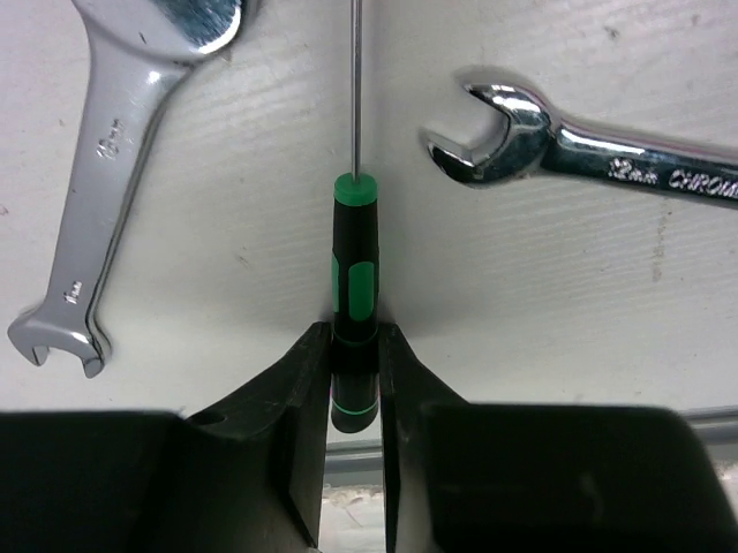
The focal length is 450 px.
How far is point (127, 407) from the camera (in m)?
0.195
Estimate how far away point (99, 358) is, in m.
0.165
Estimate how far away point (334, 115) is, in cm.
10.1
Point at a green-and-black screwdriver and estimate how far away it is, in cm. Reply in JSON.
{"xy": [354, 277], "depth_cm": 11.9}
